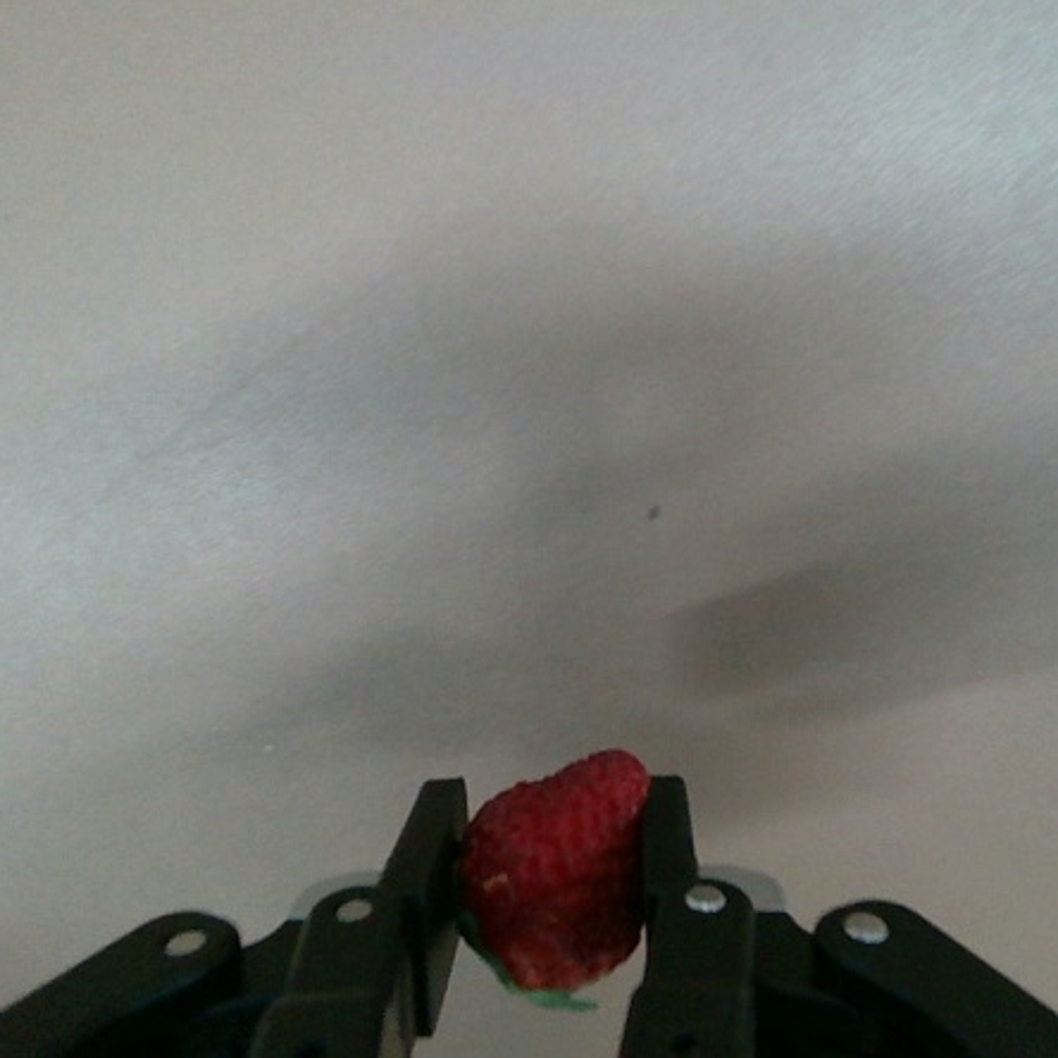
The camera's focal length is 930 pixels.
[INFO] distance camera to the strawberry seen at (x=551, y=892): 12.7 centimeters.
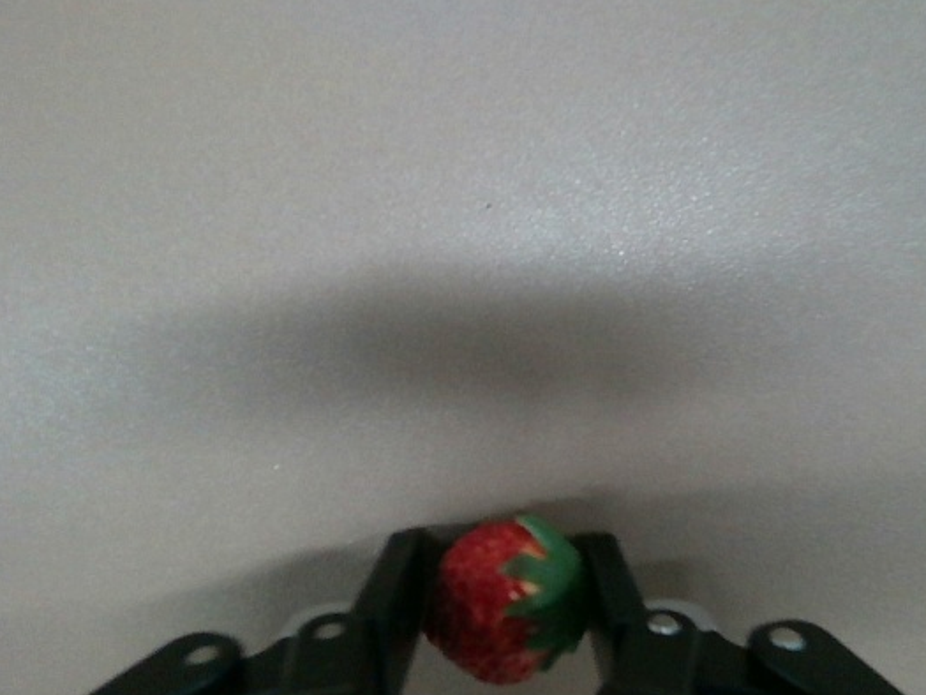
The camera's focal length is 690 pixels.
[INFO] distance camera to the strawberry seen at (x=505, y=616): 13.0 centimeters.
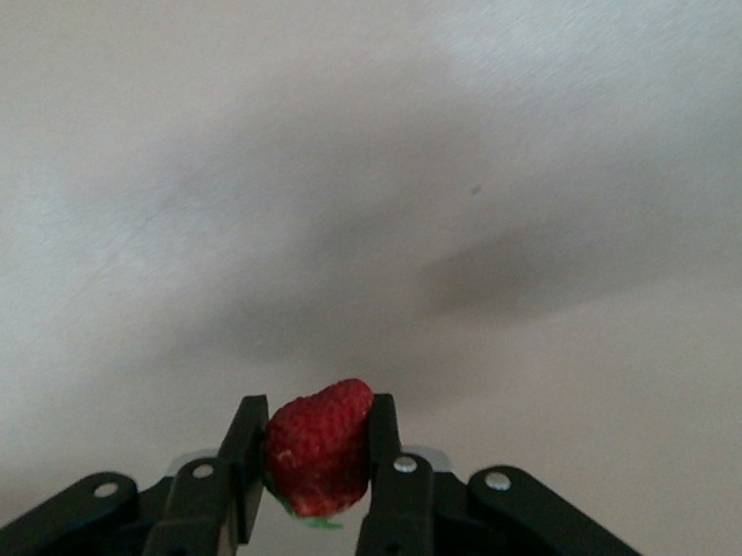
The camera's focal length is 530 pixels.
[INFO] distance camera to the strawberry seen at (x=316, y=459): 12.8 centimeters.
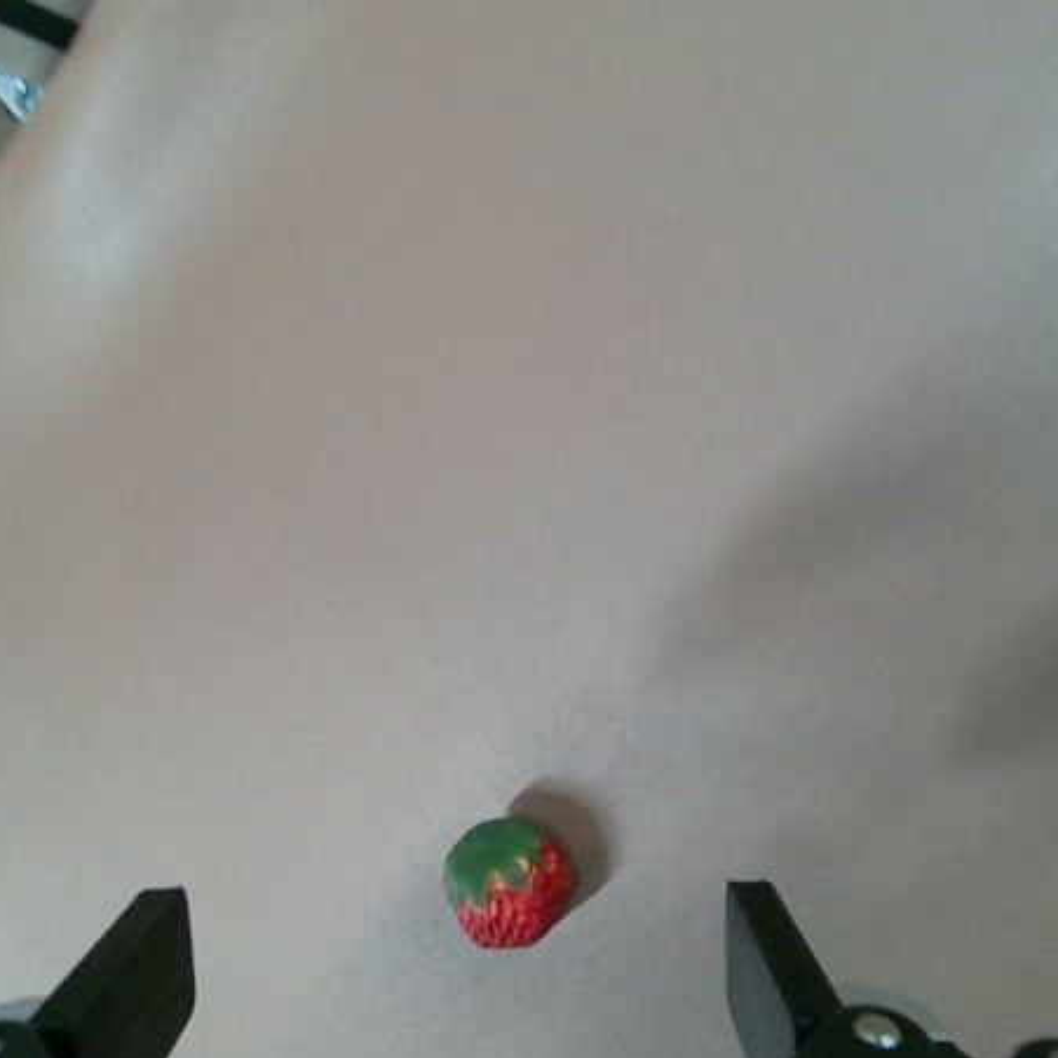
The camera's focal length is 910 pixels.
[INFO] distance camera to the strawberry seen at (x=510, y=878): 23.1 centimeters.
